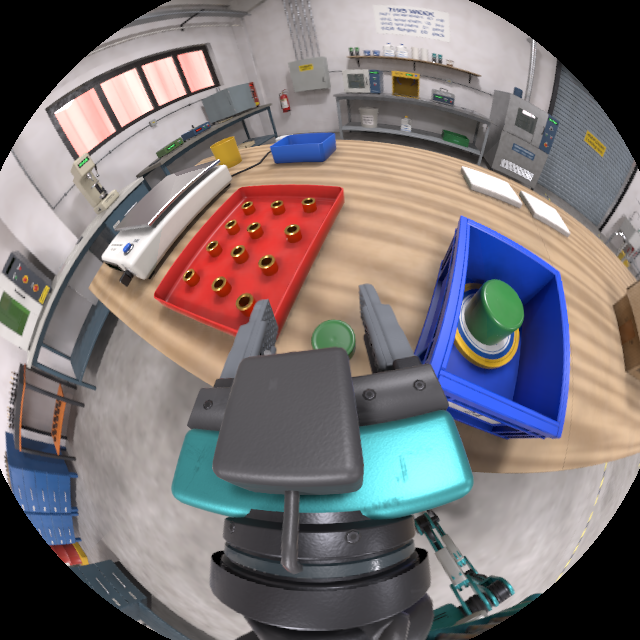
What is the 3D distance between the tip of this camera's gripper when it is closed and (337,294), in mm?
114

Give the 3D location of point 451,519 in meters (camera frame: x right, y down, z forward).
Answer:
(0.686, 1.040, 0.598)

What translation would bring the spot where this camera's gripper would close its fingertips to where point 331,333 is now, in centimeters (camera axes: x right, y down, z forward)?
(1.5, 2.4, 6.3)

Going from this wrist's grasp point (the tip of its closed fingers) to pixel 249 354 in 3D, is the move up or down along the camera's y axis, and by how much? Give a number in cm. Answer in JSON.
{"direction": "down", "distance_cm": 2.8}

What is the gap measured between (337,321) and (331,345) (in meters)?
0.028

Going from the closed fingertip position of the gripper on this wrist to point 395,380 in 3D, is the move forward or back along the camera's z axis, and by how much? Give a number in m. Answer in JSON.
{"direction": "back", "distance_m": 0.090}

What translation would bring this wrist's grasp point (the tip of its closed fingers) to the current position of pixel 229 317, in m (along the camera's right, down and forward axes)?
(-0.119, 0.006, 0.112)

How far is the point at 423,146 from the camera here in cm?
232.7

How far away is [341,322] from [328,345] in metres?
0.029

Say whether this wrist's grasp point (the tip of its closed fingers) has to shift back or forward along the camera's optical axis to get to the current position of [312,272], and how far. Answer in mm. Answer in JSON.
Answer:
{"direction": "forward", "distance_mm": 130}

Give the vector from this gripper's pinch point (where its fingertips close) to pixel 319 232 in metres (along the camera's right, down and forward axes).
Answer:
(0.002, -0.111, 0.119)

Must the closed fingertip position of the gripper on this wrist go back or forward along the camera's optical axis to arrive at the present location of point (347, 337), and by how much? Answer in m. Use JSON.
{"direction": "forward", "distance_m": 0.059}

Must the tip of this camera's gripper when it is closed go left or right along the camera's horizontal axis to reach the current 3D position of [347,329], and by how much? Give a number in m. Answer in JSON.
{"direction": "right", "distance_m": 0.032}

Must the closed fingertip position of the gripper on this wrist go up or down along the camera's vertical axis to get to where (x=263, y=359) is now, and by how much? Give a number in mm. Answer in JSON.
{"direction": "down", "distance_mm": 20}

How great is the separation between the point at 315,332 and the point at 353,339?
0.133ft

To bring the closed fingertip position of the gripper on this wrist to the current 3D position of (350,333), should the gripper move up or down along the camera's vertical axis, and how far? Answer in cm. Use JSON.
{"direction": "down", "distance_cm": 2.3}

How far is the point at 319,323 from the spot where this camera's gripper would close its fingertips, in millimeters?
96

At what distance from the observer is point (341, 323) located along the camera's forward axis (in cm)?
22.5

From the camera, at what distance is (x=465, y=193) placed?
0.347 meters

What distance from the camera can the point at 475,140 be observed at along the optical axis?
1.932 metres
